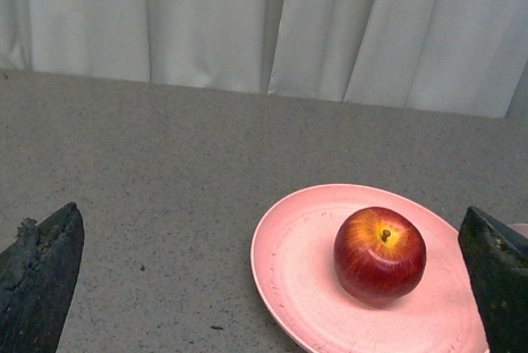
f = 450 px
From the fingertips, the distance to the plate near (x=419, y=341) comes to 35.6 cm.
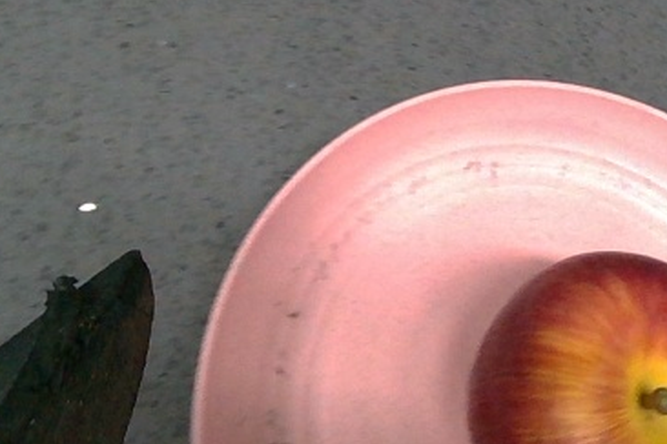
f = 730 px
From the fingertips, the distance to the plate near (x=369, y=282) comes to 14.1 cm.
